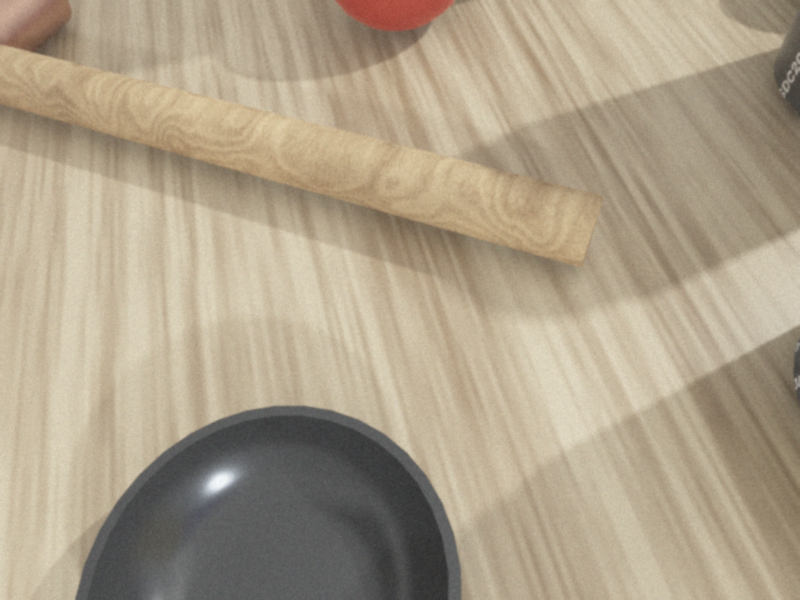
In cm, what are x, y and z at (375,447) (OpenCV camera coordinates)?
(-0.7, 3.9, 17.5)

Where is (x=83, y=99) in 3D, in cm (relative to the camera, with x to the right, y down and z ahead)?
(-12.6, -8.0, 26.1)

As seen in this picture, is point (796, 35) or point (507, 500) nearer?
point (507, 500)

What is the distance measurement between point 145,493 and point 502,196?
0.138 metres

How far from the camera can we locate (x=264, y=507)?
184 mm

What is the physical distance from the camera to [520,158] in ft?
0.849

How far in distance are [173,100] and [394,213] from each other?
0.097 metres

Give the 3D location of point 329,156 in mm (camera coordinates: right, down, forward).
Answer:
(-25, -51, 232)

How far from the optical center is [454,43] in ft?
0.989

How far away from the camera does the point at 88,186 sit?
265mm

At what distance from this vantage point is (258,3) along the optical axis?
0.329 meters

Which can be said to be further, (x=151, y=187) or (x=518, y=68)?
(x=518, y=68)

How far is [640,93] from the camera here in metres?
0.275

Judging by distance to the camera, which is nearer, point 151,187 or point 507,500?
point 507,500

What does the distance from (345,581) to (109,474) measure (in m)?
0.080

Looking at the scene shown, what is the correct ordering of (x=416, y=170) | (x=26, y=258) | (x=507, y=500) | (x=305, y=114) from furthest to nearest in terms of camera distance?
(x=305, y=114)
(x=26, y=258)
(x=416, y=170)
(x=507, y=500)

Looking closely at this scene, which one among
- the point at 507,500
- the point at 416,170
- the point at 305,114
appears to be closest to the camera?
the point at 507,500

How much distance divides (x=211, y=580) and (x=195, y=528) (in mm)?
14

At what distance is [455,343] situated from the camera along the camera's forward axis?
215mm

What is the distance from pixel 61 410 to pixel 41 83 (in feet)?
0.460

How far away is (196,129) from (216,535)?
147mm

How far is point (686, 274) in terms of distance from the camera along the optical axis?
0.224 meters

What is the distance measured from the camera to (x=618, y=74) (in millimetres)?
282
